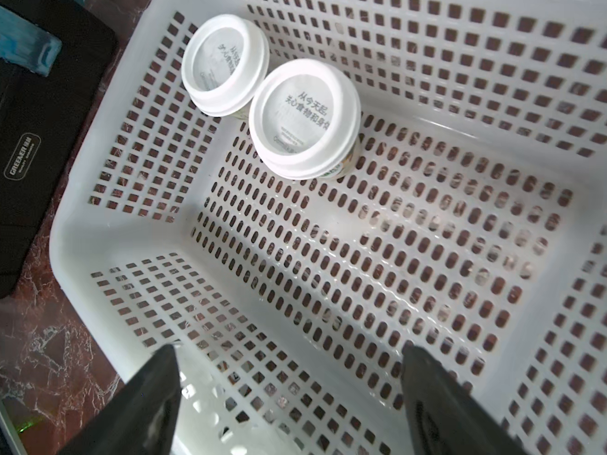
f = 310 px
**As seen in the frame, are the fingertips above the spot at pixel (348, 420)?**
Yes.

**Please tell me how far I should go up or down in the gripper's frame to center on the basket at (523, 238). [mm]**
Shift 27 mm down.

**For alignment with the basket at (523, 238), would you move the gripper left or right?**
Going by the photo, right.

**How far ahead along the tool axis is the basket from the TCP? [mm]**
That'd be 100 mm.

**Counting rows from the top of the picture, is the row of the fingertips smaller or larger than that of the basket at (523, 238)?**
The row number is larger for the fingertips.

